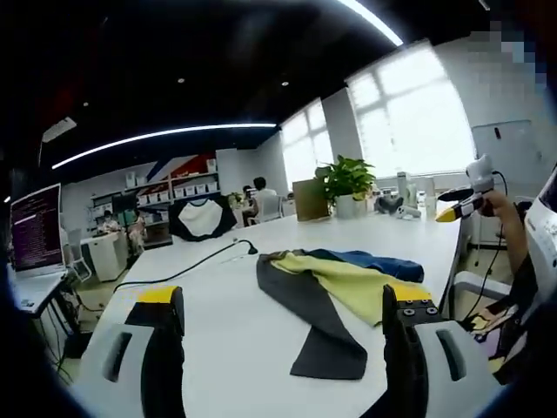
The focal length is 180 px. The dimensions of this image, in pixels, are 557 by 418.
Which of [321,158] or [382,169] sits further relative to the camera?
[321,158]

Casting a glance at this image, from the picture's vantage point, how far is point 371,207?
111.5 cm

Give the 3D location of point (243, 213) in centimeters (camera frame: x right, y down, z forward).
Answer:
(-78.3, 12.8, 337.9)

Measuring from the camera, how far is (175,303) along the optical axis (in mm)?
79

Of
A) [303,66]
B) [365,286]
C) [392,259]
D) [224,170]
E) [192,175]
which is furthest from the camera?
[224,170]

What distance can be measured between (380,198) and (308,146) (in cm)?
303.0

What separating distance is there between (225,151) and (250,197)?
245.7 cm

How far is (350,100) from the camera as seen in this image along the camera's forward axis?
2504 millimetres

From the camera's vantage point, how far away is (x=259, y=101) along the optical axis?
121.76 inches

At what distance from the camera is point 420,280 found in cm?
26.6

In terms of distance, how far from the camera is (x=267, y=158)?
5.254 m

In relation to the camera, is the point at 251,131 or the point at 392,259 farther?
the point at 251,131

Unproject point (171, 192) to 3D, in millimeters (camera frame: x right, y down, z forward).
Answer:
(-3081, -406, 4303)

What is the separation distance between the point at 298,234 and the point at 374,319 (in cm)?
63.4

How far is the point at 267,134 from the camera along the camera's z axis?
4.924 m

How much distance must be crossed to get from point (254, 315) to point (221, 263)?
339 millimetres

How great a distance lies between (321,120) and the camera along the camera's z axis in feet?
10.655

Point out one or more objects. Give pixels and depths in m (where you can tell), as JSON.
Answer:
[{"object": "brown box", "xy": [310, 199], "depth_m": 1.146}, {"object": "potted plant", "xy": [346, 185], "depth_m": 1.003}, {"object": "white worktop", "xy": [244, 340], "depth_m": 0.224}, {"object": "black cable", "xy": [187, 268]}]
